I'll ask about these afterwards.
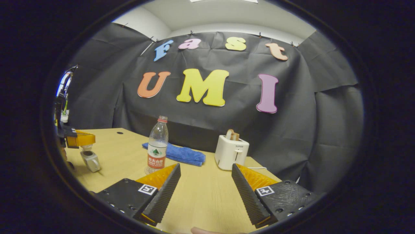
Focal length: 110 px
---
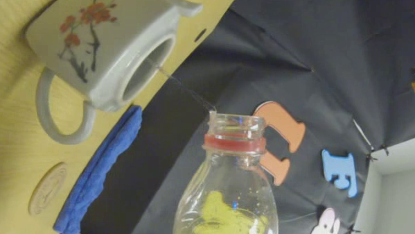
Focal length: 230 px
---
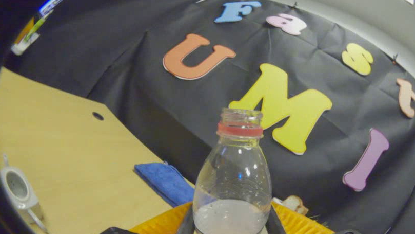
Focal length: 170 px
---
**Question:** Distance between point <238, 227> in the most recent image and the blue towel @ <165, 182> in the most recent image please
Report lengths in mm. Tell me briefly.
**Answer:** Around 425 millimeters.

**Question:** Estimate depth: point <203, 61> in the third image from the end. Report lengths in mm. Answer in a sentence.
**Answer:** It's roughly 745 millimeters from the lens.

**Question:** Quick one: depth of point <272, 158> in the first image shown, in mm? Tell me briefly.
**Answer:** Roughly 583 millimeters.

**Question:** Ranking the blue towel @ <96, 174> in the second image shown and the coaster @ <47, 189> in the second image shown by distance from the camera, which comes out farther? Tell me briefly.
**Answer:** Looks like the blue towel.

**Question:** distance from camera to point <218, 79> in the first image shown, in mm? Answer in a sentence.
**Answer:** Its depth is about 696 millimeters.

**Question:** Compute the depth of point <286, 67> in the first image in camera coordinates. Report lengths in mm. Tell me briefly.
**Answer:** Estimated at 553 millimeters.

